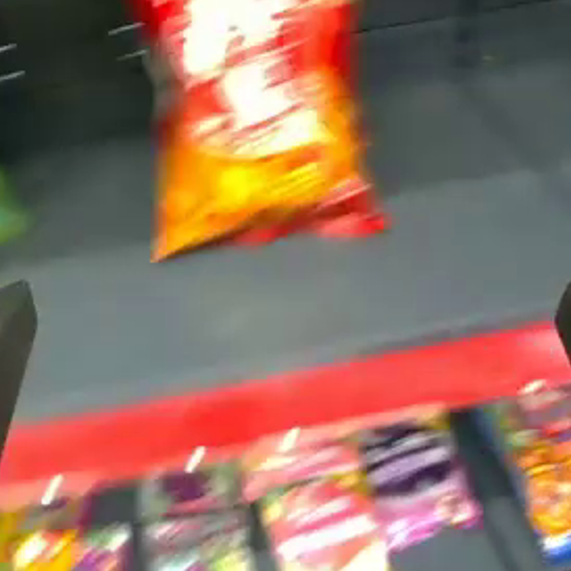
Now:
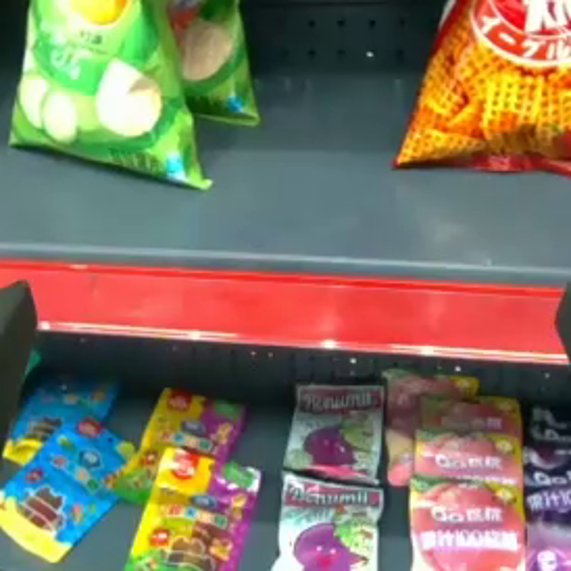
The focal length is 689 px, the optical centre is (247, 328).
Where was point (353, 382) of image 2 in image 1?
hidden
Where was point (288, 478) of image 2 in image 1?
[151, 527]
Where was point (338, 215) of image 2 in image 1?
[117, 334]
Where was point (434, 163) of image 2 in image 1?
[197, 247]
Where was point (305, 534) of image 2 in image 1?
out of view
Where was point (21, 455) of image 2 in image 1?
out of view
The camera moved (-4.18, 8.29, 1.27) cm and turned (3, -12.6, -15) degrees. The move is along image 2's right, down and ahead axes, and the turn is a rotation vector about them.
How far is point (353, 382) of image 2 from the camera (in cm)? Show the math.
Match in image 1: hidden, so can't triangulate
Depth by eye ≈ 83.3 cm
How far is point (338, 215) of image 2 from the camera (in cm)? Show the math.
Match in image 1: (117, 334)
Lens distortion: small
Without the rotation = (117, 334) rotated by (-3, 12.6, 15) degrees = (266, 356)
Shift in y = 356 − 215 = 141 px
Pixels from centre = 356 − 328 = 28 px
Depth = (focal length × move down − pixels from centre × move ahead) ÷ shift = (689 × 8.29 − 28 × 1.27) ÷ 141 = (5711.81 − 35.56) ÷ 141 = 5676.25 ÷ 141 = 40.3 cm
